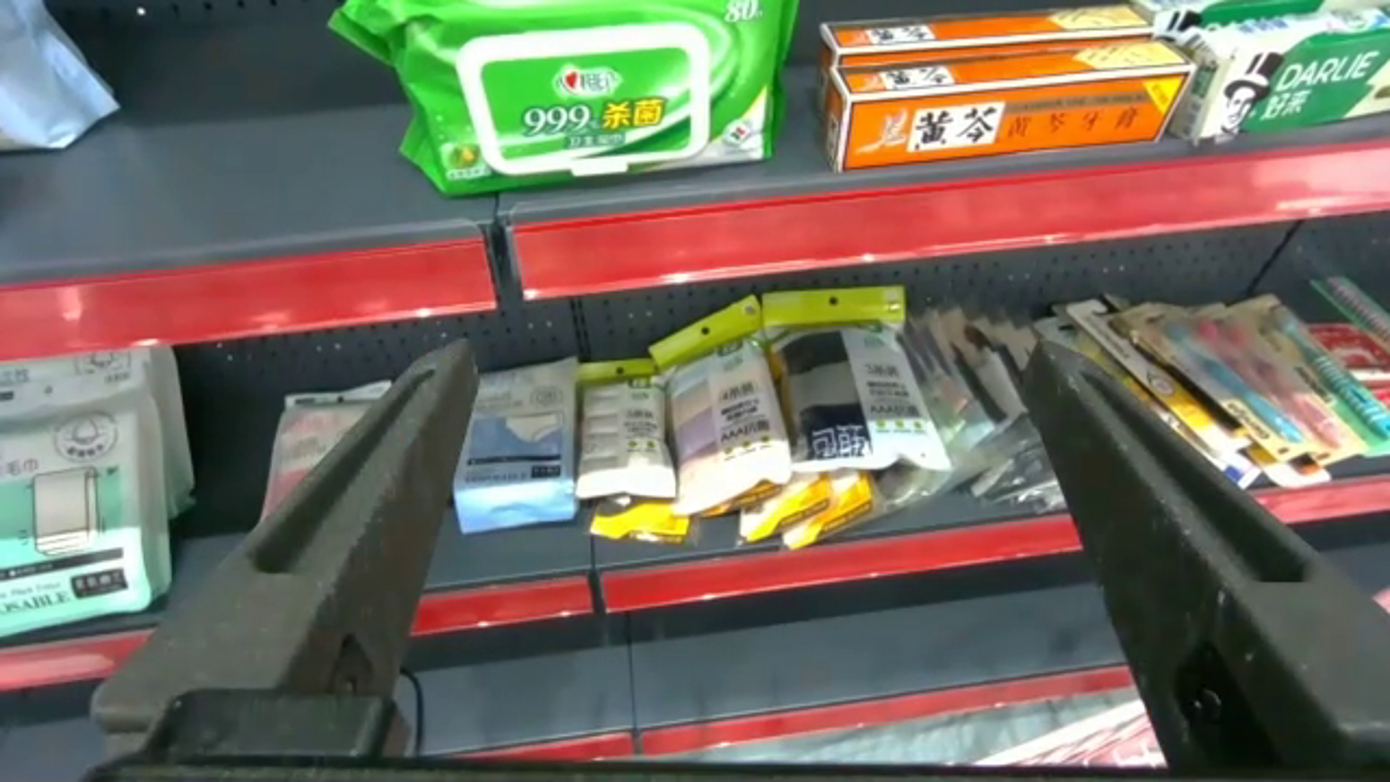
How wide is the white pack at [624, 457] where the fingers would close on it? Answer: 8.7 centimeters
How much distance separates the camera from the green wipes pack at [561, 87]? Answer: 33.2 centimeters
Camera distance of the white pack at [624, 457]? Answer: 71.0 centimeters
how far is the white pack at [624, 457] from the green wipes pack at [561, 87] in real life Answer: 43.1 centimeters
